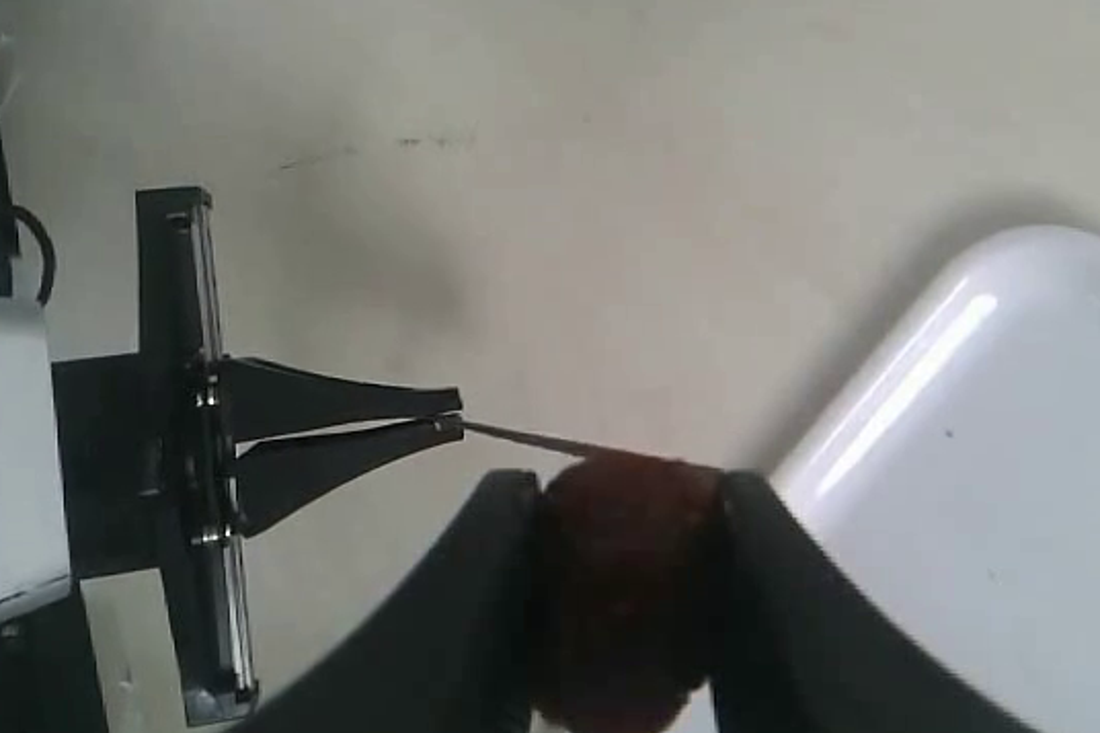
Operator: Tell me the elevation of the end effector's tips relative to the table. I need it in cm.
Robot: Roughly 16.0cm.
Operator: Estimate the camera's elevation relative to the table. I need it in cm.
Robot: Roughly 25.2cm.
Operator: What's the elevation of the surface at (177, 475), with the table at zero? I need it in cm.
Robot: Roughly 13.3cm.
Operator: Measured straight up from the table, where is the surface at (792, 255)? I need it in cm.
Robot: Roughly 0.0cm.
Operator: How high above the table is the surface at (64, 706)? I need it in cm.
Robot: Roughly 1.8cm.
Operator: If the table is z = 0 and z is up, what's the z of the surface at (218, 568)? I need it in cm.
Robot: Roughly 12.3cm.
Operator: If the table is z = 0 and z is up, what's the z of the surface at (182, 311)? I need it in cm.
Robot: Roughly 13.9cm.
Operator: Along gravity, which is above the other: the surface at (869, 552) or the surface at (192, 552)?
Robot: The surface at (192, 552).
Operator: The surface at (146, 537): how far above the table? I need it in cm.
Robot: Roughly 13.6cm.
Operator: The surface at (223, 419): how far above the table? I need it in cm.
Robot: Roughly 12.6cm.
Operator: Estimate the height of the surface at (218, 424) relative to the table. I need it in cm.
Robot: Roughly 12.7cm.
